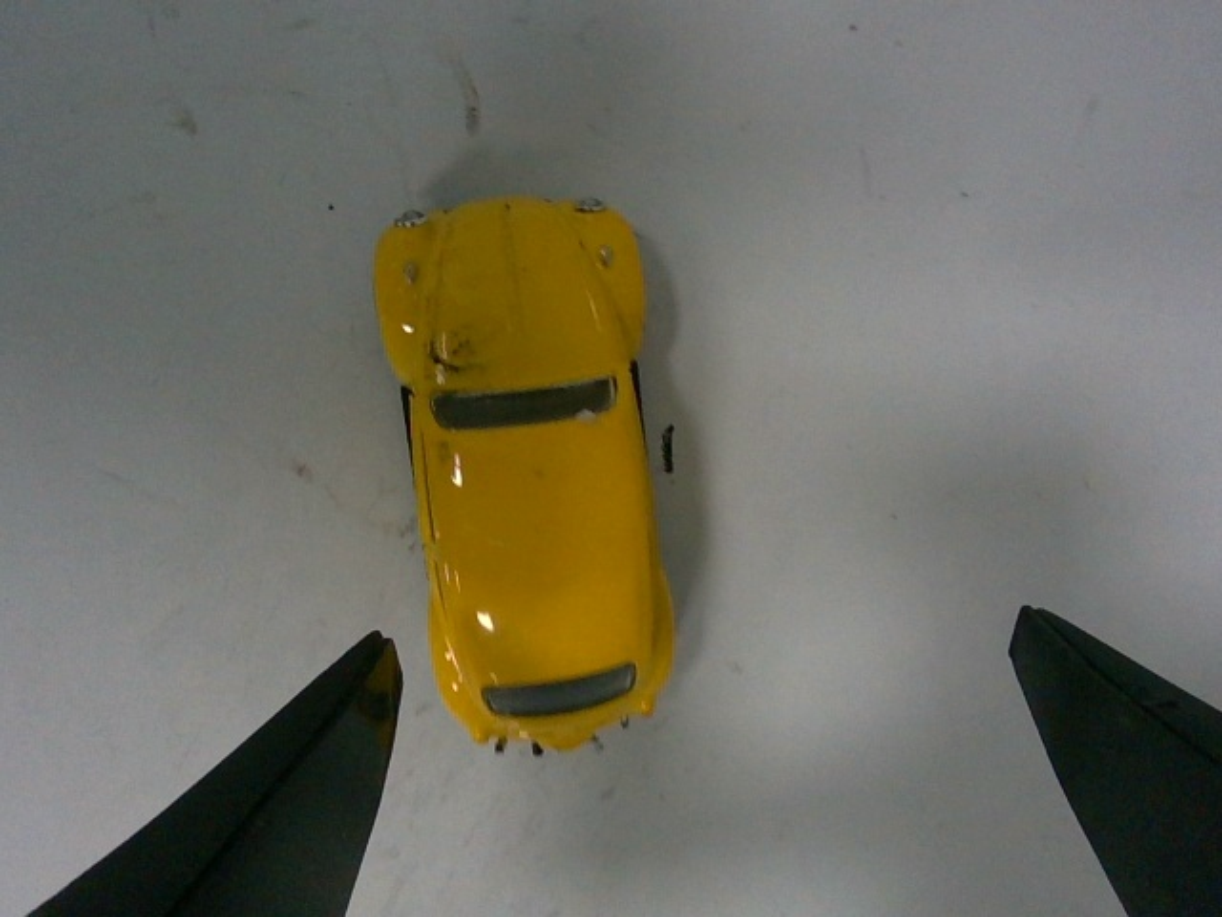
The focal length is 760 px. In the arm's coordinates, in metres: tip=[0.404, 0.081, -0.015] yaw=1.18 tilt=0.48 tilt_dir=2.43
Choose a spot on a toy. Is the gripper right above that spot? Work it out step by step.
Toy: pixel (526, 469)
Spot straight below the gripper: (633, 593)
Offset right in the image ≈ -0.017 m
Offset up in the image ≈ 0.021 m
Image right, in the arm's axes = (cos(yaw), sin(yaw)) = (cos(1.18), sin(1.18)) = (0.381, 0.925)
Image up, in the arm's axes = (-sin(yaw), cos(yaw)) = (-0.925, 0.381)
Move = offset right × image right + offset up × image up = -0.017 × (0.381, 0.925) + 0.021 × (-0.925, 0.381) = (-0.026, -0.008) m
Goal = tip + move = (0.404, 0.081) + (-0.026, -0.008) = (0.378, 0.073) m
Length of the move = √((-0.026)² + (-0.008)²) = 0.027 m
Lined up (within 0.02 m)? 0.027 ≥ 0.02, so no
